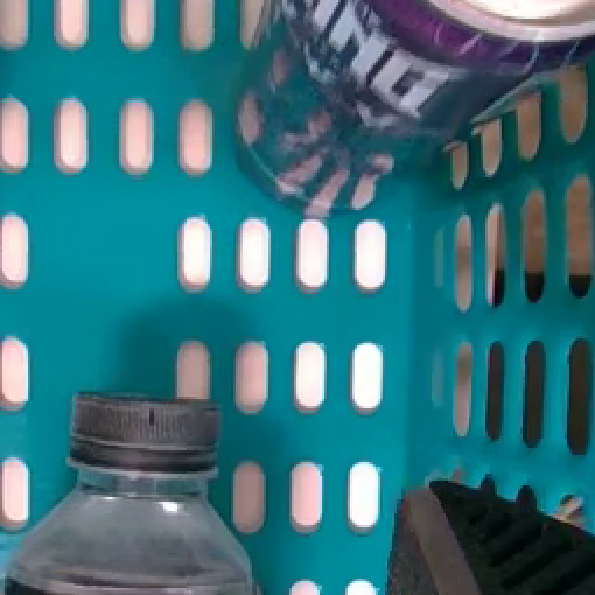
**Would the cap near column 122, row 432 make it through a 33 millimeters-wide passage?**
Yes

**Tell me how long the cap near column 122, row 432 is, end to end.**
About 3.8 centimeters

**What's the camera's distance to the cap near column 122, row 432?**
About 22.8 centimeters

